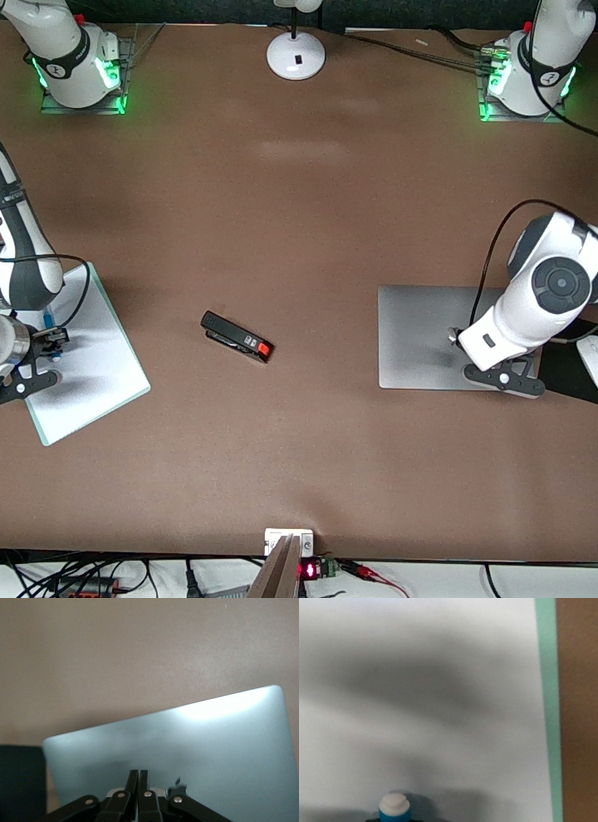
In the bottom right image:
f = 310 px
Please report the distance between the lens and point x=586, y=600.
A. 5.7 in
B. 3.3 in
Answer: A
Please report the distance between the lens and point x=471, y=684.
A. 3.1 in
B. 21.3 in
C. 11.2 in
D. 5.9 in
Answer: D
Please report the distance between the lens and point x=450, y=628.
A. 13.3 in
B. 8.7 in
C. 20.6 in
D. 5.6 in
Answer: D
